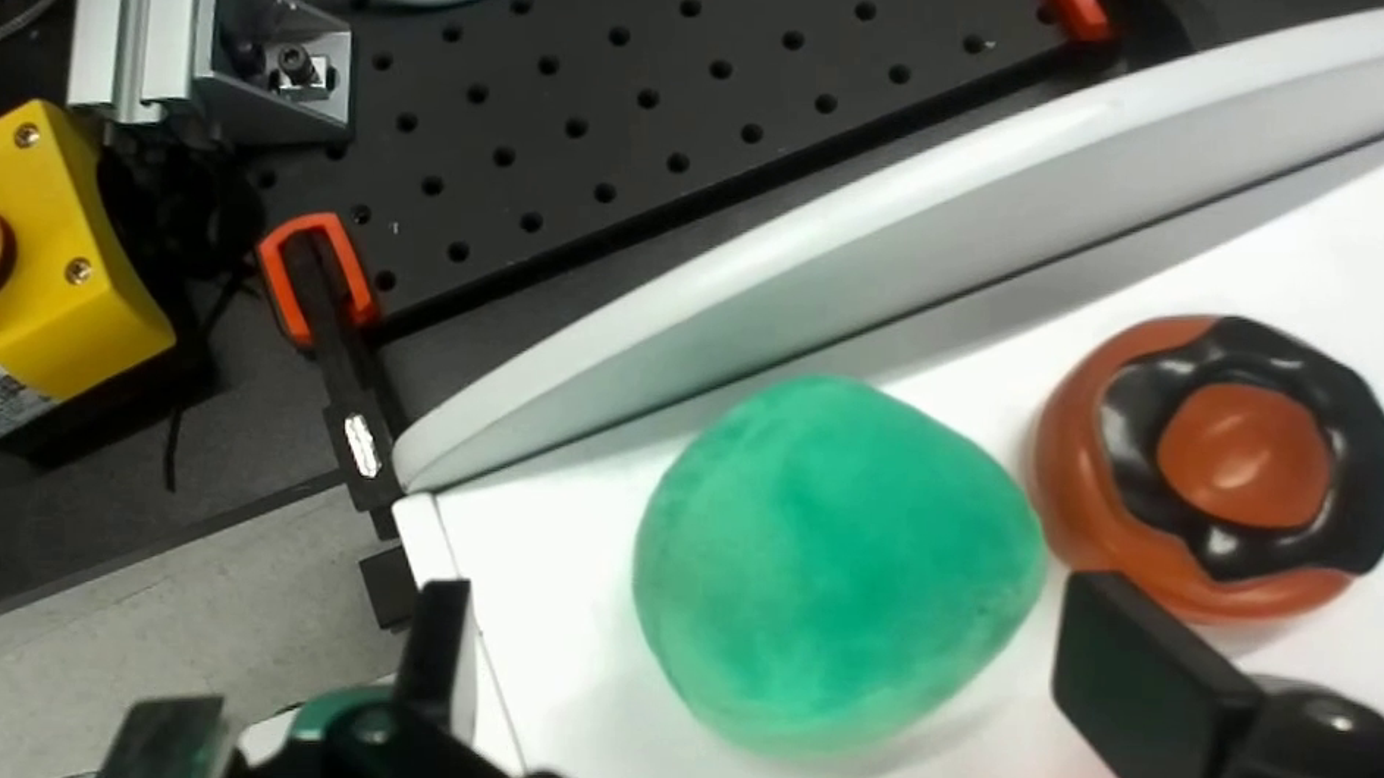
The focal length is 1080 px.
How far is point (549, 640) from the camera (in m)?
0.22
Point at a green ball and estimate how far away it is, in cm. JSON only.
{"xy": [835, 565], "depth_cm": 16.1}
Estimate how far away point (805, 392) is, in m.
0.18
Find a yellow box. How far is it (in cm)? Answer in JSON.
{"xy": [35, 220], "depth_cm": 31.0}
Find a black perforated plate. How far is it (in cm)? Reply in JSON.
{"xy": [625, 132], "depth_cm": 35.1}
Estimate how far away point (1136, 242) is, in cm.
22.9
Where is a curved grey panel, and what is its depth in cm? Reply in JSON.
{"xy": [887, 272], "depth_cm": 20.3}
